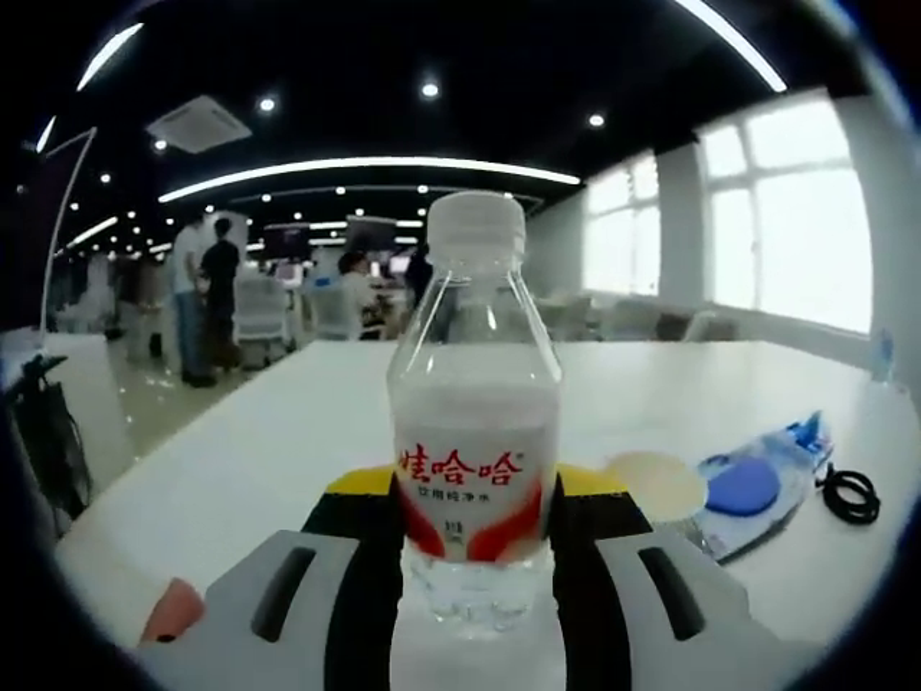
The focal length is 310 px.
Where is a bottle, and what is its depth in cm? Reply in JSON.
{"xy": [475, 377], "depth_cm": 7.6}
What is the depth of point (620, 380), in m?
0.574
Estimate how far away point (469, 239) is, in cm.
8.6
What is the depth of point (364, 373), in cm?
57.8
